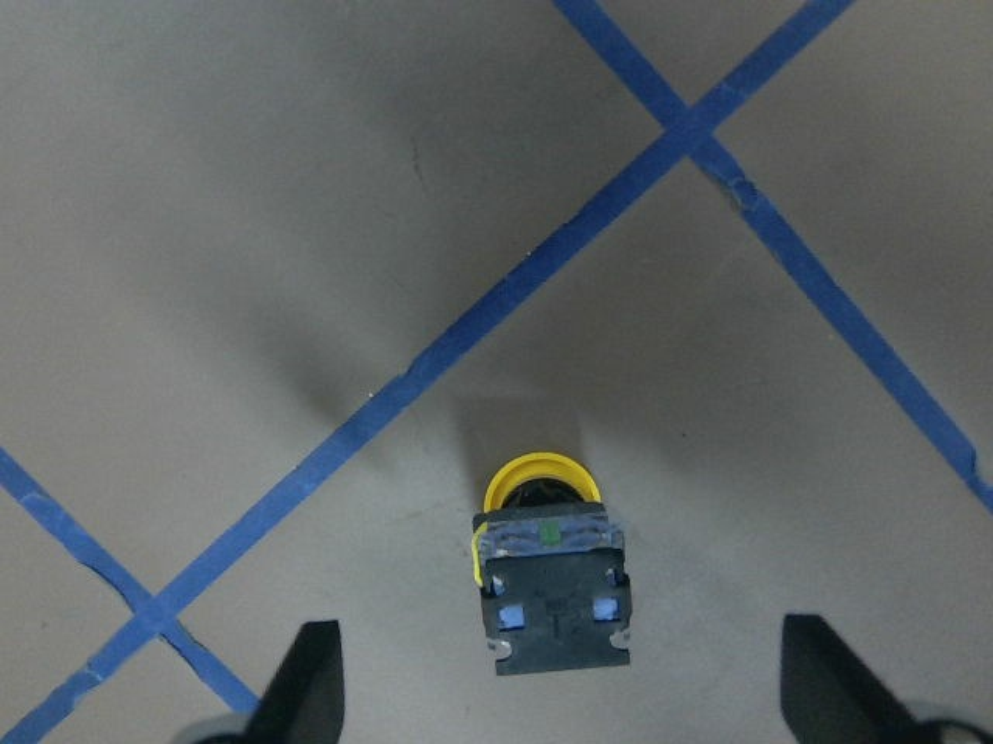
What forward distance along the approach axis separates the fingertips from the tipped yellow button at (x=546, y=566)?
10 millimeters

